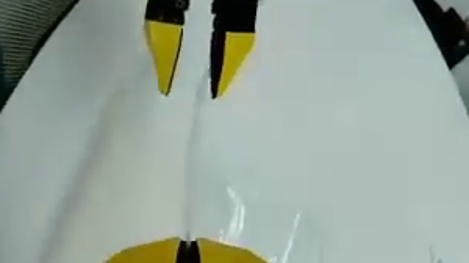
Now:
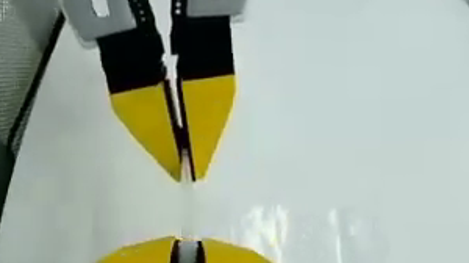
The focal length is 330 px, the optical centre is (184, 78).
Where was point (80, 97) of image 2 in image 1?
[109, 25]
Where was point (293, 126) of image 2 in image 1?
[267, 116]
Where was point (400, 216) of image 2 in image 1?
[331, 227]
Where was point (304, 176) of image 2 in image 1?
[263, 158]
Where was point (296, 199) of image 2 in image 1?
[251, 174]
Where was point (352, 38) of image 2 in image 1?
[341, 70]
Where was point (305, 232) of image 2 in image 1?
[250, 203]
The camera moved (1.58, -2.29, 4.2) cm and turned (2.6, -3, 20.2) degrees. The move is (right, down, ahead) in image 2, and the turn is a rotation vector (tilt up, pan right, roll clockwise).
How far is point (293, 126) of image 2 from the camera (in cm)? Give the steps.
In image 1: (267, 116)
Lens distortion: small
With the camera's turn undone = (267, 116) rotated by (-2.6, 3, -20.2) degrees = (297, 97)
Disparity in y = 97 − 126 = -29 px
Pixels from centre = 97 − 78 = 19 px
Depth = (focal length × move down − pixels from centre × move ahead) / disparity = (330 × (-2.29) − 19 × 4.2) / (-29) = (-755.7 − 79.8) / (-29) = -835.5 / (-29) = 28.8 cm
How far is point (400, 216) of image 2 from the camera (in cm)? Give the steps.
In image 1: (331, 227)
Lens distortion: too large to triangulate
Depth by eye ≈ 22.9 cm
